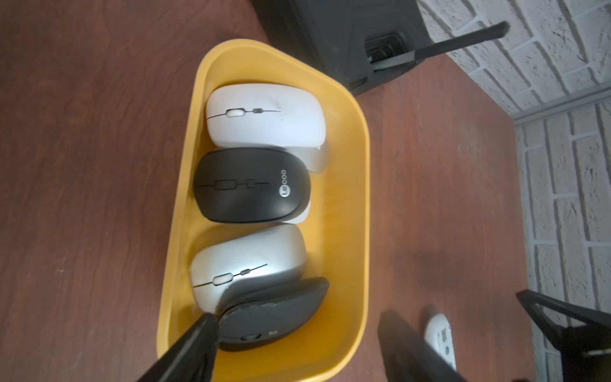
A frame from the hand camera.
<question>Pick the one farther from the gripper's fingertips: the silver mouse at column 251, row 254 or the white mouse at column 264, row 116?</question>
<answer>white mouse</answer>
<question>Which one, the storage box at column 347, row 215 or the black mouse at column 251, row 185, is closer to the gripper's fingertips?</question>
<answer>black mouse</answer>
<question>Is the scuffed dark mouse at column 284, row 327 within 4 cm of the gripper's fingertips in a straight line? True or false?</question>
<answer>false</answer>
